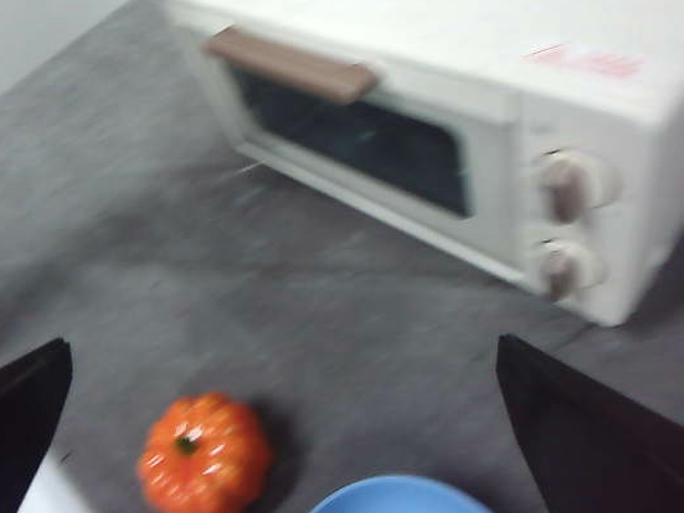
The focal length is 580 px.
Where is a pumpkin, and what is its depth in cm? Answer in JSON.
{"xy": [205, 462], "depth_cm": 36.3}
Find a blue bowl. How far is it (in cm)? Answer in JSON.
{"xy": [385, 500], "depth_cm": 32.7}
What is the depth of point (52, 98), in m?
0.80
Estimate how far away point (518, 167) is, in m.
0.31
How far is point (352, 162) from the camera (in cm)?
44.7
